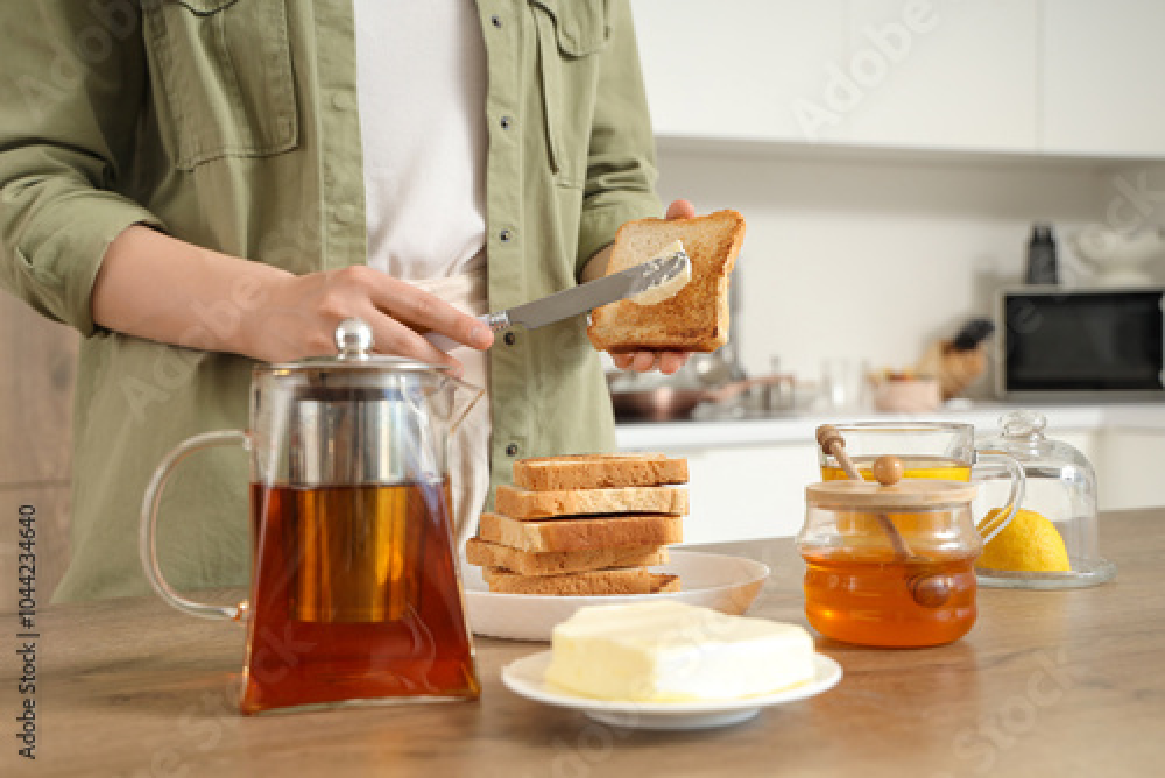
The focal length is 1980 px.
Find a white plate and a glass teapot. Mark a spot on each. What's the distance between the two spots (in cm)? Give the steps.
White plate: at (660, 713), depth: about 86.5 cm
Glass teapot: at (346, 534), depth: about 92.2 cm
Offset in the image plane: about 16.3 cm
Depth offset = 92.2 - 86.5 = 5.7 cm
Total distance = sqrt(offset in the image plane^2 + depth offset^2) = sqrt(16.3^2 + 5.7^2) = 17.3 cm
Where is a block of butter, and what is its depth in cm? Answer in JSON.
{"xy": [674, 653], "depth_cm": 86.4}
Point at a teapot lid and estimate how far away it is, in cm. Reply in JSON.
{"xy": [352, 355], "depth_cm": 92.9}
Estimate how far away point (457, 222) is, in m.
1.539
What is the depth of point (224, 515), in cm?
143.9
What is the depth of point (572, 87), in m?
1.642
